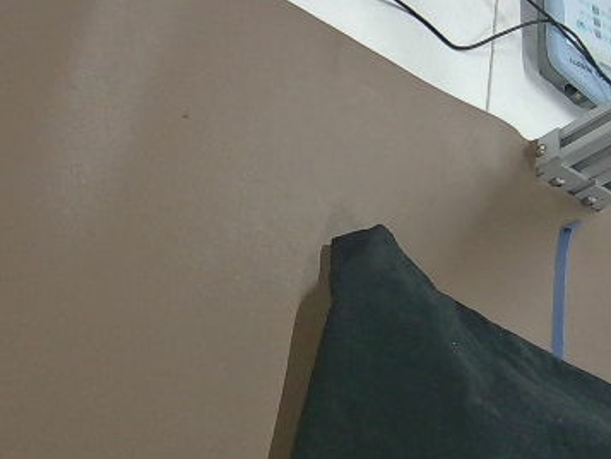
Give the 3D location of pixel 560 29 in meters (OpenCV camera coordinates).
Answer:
(0.258, -0.202, 0.794)

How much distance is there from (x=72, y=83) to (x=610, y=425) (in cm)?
38.5

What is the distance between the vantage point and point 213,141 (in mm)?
437

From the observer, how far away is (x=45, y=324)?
14.05 inches

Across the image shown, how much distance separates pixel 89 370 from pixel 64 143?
0.112 metres

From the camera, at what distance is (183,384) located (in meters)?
0.379

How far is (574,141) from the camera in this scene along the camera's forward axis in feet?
1.794

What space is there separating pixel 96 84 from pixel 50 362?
0.476 feet

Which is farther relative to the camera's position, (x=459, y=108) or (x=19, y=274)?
(x=459, y=108)

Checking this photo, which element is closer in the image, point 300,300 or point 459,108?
point 300,300

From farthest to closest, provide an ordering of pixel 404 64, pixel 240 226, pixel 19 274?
pixel 404 64 → pixel 240 226 → pixel 19 274

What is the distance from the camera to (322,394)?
0.407m

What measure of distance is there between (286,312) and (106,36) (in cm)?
17.5

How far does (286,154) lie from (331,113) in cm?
4.8

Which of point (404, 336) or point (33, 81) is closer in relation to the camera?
point (33, 81)

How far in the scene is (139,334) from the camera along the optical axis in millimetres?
377

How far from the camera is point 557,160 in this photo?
54.7cm

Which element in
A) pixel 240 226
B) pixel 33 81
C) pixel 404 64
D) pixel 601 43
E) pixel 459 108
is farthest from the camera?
pixel 601 43

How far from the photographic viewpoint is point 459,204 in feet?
1.703

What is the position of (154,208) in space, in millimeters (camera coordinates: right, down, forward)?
(-76, -11, 405)

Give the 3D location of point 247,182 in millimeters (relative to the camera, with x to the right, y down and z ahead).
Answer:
(-32, -26, 439)

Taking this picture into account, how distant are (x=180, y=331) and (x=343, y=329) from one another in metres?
0.089

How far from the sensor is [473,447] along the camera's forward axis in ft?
1.472
